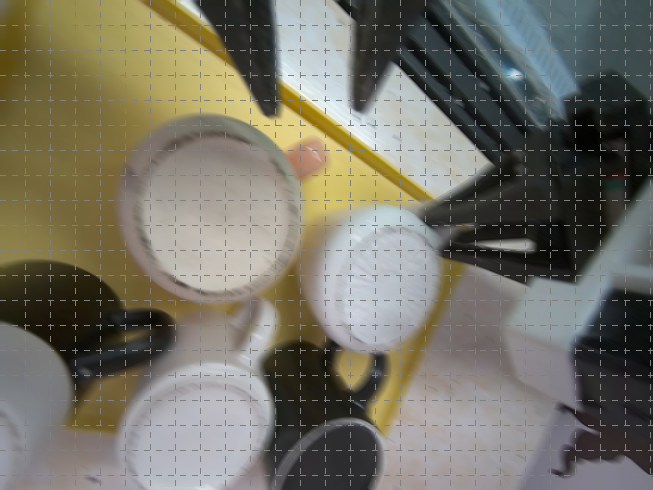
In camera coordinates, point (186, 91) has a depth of 0.19 m.
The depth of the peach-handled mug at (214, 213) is 0.12 m.
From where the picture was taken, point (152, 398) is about 0.14 m away.
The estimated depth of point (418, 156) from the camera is 0.27 m.
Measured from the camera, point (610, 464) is 0.46 m away.
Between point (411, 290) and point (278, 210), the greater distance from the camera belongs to point (411, 290).
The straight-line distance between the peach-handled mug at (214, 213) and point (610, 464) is 0.72 m.
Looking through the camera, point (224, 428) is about 0.15 m away.
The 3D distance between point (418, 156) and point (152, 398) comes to 0.27 m.
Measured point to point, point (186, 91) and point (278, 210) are 0.12 m apart.
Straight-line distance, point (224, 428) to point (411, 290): 0.14 m.
